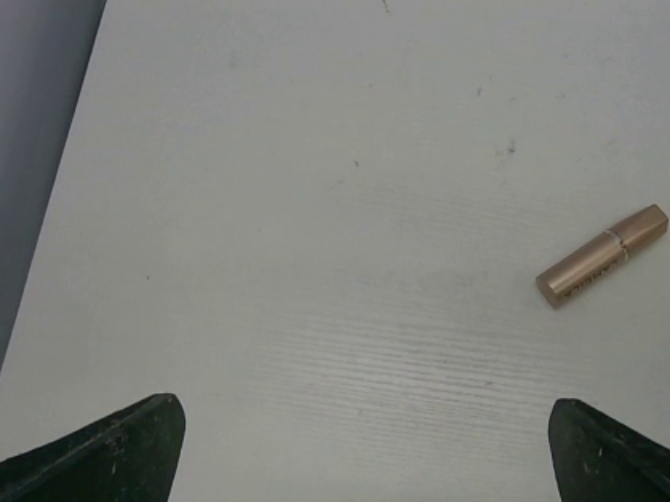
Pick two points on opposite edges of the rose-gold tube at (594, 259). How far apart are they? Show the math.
Physical size: about 8.2 cm
Endpoints: (544, 293), (663, 213)
Apparent size = sqrt((663 - 544)^2 + (293 - 213)^2) = 143 px
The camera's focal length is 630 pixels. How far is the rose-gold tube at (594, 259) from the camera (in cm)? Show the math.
Distance from the camera = focal length * physical size / apparent size = 630 * 8.2 / 143 = 36.1 cm
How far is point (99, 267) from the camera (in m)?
0.391
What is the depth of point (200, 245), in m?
0.387
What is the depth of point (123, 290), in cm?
38.6
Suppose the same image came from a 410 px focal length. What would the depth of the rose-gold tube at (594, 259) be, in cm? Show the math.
Distance from the camera = focal length * physical size / apparent size = 410 * 8.2 / 143 = 23.5 cm
